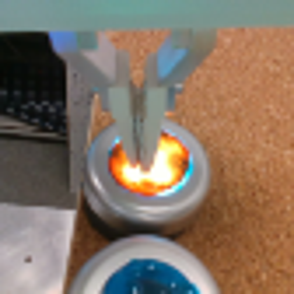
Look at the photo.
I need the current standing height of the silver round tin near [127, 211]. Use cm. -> 4.1 centimetres
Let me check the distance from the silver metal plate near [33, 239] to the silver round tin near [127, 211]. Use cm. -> 52.6 centimetres
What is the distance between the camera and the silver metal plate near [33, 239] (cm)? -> 64.6 centimetres
